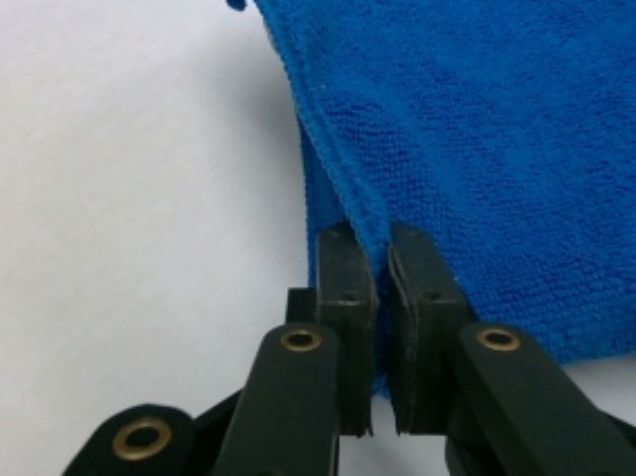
Operator: What's the z-distance of the blue cloth at (547, 151) from the camera?
Robot: 155 millimetres
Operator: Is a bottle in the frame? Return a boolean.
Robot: false
Operator: Where along the depth axis is the surface at (466, 450), counting from the camera?
Robot: 71 millimetres
